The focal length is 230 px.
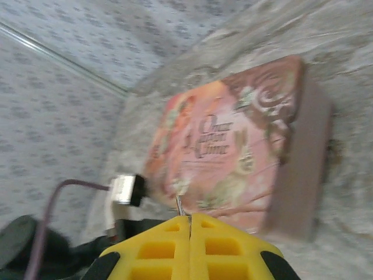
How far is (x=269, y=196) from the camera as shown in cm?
19.0

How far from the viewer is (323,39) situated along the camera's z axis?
314mm

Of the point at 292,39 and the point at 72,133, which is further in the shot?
the point at 72,133

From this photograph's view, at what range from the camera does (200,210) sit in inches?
9.72

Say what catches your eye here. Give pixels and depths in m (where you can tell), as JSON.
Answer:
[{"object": "key", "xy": [179, 205]}, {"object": "box", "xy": [233, 146], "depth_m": 0.243}]

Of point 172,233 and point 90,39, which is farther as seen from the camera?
point 90,39

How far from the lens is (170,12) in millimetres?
572

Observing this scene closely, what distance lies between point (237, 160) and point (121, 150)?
56.2 centimetres

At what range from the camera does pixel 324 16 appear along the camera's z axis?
0.327 m

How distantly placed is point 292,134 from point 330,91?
12.2 centimetres

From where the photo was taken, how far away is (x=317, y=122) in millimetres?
236

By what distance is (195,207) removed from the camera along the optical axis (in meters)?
0.254

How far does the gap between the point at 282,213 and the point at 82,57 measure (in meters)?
0.856

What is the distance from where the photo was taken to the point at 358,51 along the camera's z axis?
0.270 m

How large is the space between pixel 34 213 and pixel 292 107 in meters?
0.808

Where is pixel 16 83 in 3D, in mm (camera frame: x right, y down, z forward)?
(-556, -186, 734)

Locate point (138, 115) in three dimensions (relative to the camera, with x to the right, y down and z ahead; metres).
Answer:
(-0.155, -0.078, 0.729)

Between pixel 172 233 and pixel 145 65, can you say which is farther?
pixel 145 65
